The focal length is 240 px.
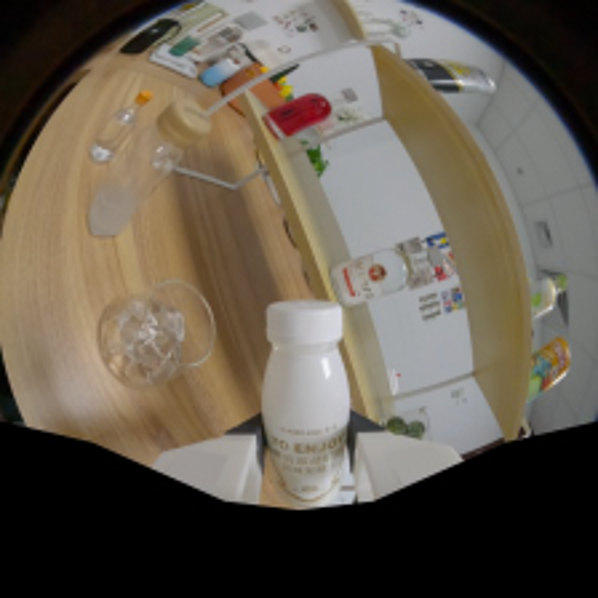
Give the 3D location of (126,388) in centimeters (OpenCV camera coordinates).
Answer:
(-14.8, 7.6, 14.8)

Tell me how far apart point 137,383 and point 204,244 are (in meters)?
0.211

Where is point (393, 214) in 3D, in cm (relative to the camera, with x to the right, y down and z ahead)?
(79.8, -72.5, 176.4)

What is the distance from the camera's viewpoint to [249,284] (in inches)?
14.79

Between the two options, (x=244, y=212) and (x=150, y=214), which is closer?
(x=150, y=214)

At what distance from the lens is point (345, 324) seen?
0.198m

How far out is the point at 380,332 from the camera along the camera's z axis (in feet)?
6.518

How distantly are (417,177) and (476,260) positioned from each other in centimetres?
192.3

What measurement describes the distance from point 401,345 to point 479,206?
78.67 inches

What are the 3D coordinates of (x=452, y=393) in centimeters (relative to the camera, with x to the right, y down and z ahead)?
(153.2, 93.2, 181.9)

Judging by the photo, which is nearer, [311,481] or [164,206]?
[311,481]

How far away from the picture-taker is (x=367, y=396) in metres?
0.199

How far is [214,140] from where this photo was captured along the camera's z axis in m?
0.391

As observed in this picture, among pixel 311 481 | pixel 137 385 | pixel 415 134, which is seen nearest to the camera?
pixel 311 481

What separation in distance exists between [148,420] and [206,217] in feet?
0.938

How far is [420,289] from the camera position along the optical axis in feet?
5.906

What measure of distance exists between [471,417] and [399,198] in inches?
94.10

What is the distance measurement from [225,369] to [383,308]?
73.37 inches

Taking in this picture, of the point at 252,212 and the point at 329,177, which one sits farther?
the point at 329,177

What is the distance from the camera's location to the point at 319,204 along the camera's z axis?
270mm

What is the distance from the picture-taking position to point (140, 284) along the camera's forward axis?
0.633ft

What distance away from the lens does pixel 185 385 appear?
0.684ft

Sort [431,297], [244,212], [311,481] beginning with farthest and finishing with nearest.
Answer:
1. [431,297]
2. [244,212]
3. [311,481]
